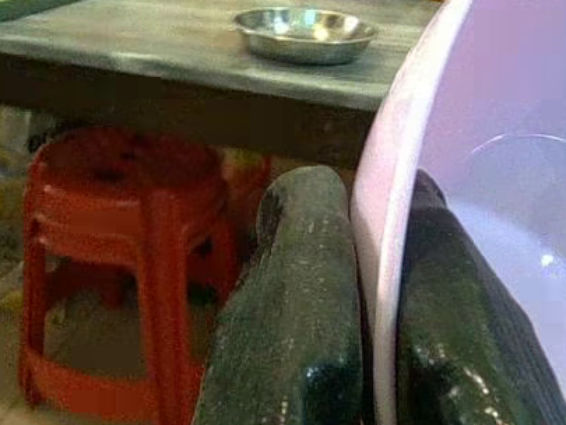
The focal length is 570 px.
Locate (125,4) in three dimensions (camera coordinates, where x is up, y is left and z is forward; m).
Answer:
(0.286, 0.217, 0.757)

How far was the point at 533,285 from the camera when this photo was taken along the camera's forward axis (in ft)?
0.449

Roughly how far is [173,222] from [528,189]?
74.7 cm

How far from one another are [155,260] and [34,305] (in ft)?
0.832

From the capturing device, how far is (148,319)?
0.896 m

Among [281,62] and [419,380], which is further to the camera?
[281,62]

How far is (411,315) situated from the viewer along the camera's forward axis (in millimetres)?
62

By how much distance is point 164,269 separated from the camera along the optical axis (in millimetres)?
870

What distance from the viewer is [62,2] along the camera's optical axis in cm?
72.1

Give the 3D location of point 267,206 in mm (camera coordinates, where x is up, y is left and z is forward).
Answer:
(1, 2, 86)

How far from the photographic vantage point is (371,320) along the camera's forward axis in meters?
0.065

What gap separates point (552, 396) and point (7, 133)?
132.3 cm

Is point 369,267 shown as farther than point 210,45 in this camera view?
No

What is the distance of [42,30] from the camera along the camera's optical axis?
601 millimetres

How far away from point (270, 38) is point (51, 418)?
2.771 feet

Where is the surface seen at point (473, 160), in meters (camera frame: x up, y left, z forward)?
(0.012, -0.043, 0.128)

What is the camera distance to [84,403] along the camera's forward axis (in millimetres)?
958

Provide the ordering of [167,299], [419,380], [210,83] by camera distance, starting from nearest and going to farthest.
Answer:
[419,380]
[210,83]
[167,299]

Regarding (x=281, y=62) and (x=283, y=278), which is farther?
(x=281, y=62)

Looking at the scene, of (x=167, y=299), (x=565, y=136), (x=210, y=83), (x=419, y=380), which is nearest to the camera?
(x=419, y=380)

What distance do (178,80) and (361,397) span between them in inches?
20.12

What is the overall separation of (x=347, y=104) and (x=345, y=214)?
451 mm

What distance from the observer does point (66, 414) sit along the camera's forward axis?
1.063 m
